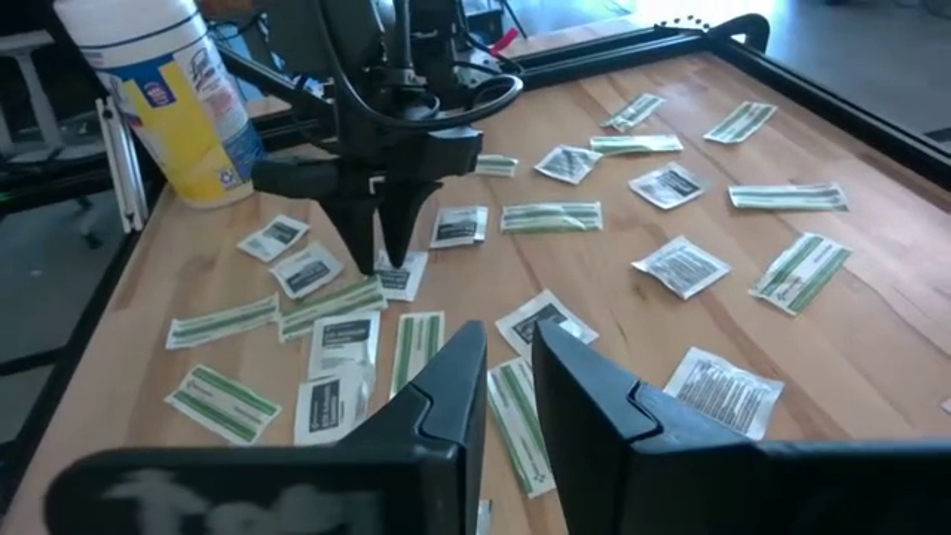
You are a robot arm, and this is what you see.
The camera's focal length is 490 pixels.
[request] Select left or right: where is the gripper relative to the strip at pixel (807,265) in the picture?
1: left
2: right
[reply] 1
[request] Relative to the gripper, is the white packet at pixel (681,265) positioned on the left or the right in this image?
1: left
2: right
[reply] 2
